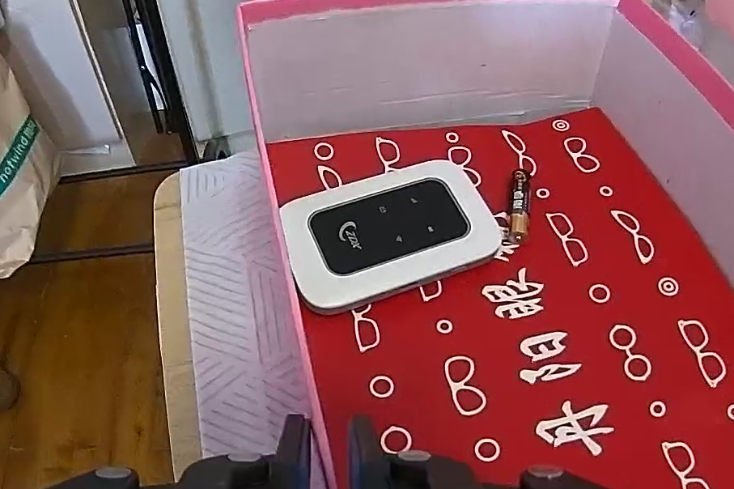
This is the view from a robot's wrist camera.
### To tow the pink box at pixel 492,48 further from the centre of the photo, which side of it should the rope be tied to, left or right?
Right.

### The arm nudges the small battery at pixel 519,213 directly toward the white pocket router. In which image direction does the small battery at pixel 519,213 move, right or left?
Left.

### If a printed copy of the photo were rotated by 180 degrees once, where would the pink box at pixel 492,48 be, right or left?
Left.

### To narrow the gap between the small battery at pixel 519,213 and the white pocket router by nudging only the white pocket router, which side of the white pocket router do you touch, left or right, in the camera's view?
Left.

